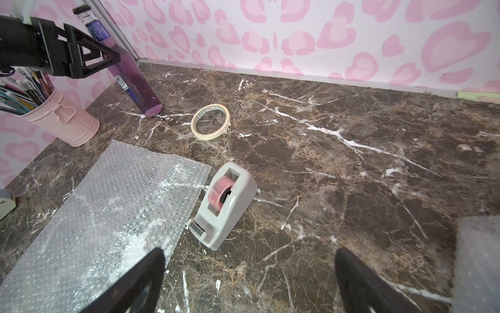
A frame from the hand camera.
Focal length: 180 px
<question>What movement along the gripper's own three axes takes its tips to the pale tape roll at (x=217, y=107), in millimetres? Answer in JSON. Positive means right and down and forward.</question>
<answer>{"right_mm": -75, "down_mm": -2, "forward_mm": 354}</answer>
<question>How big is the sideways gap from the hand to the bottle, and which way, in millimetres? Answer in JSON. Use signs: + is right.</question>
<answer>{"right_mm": -254}</answer>
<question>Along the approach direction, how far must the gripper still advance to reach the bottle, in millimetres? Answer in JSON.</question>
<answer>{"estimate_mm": 338}</answer>
